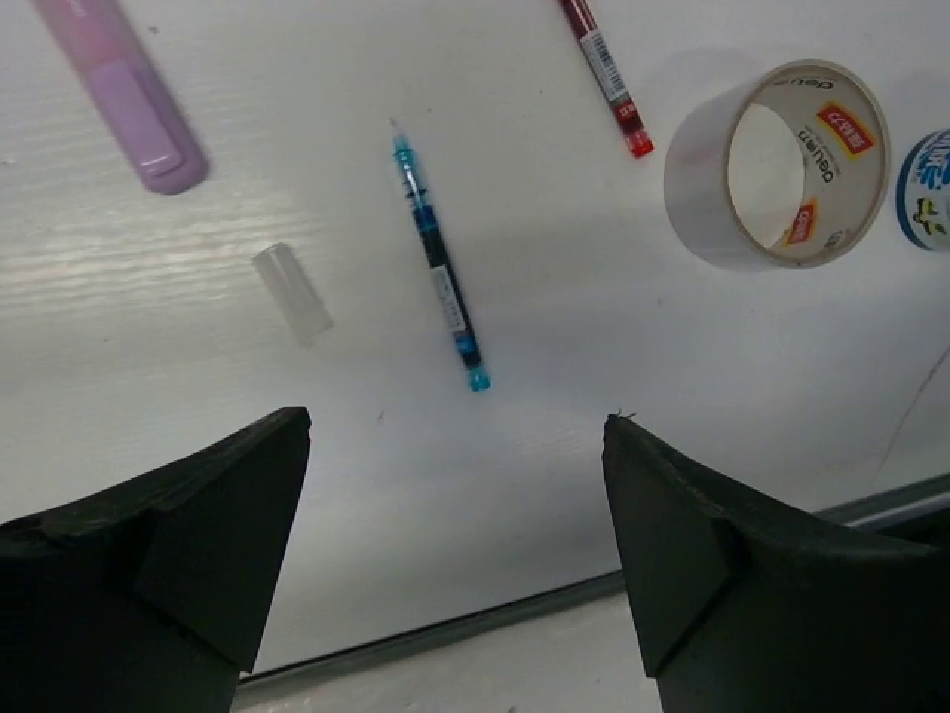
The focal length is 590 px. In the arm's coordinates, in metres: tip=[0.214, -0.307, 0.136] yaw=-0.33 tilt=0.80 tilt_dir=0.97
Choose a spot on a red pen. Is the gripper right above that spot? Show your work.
Red pen: pixel (618, 100)
Spot straight below the gripper: (393, 368)
Offset right in the picture ≈ 0.098 m
Offset up in the picture ≈ 0.120 m
Picture right, in the arm's axes = (cos(yaw), sin(yaw)) = (cos(-0.33), sin(-0.33)) = (0.946, -0.324)
Picture up, in the arm's axes = (-sin(yaw), cos(yaw)) = (0.324, 0.946)
Move = offset right * picture right + offset up * picture up = 0.098 * (0.946, -0.324) + 0.120 * (0.324, 0.946) = (0.132, 0.082) m
Target = tip + move = (0.214, -0.307) + (0.132, 0.082) = (0.346, -0.225) m
Length of the move = sqrt(0.132^2 + 0.082^2) = 0.155 m
Lined up (within 0.02 m)? 0.155 >= 0.02, so no
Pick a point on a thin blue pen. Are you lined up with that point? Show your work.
Thin blue pen: pixel (417, 192)
Spot straight below the gripper: (393, 368)
Offset right in the picture ≈ 0.010 m
Offset up in the picture ≈ 0.076 m
Picture right, in the arm's axes = (cos(yaw), sin(yaw)) = (cos(-0.33), sin(-0.33)) = (0.946, -0.324)
Picture up, in the arm's axes = (-sin(yaw), cos(yaw)) = (0.324, 0.946)
Move = offset right * picture right + offset up * picture up = 0.010 * (0.946, -0.324) + 0.076 * (0.324, 0.946) = (0.034, 0.069) m
Target = tip + move = (0.214, -0.307) + (0.034, 0.069) = (0.248, -0.238) m
Length of the move = sqrt(0.034^2 + 0.069^2) = 0.077 m
Lined up (within 0.02 m)? 0.077 >= 0.02, so no
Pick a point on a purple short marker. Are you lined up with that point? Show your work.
Purple short marker: pixel (94, 33)
Spot straight below the gripper: (393, 368)
Offset right in the picture ≈ -0.109 m
Offset up in the picture ≈ 0.126 m
Picture right, in the arm's axes = (cos(yaw), sin(yaw)) = (cos(-0.33), sin(-0.33)) = (0.946, -0.324)
Picture up, in the arm's axes = (-sin(yaw), cos(yaw)) = (0.324, 0.946)
Move = offset right * picture right + offset up * picture up = -0.109 * (0.946, -0.324) + 0.126 * (0.324, 0.946) = (-0.062, 0.155) m
Target = tip + move = (0.214, -0.307) + (-0.062, 0.155) = (0.152, -0.152) m
Length of the move = sqrt((-0.062)^2 + 0.155^2) = 0.167 m
Lined up (within 0.02 m)? 0.167 >= 0.02, so no
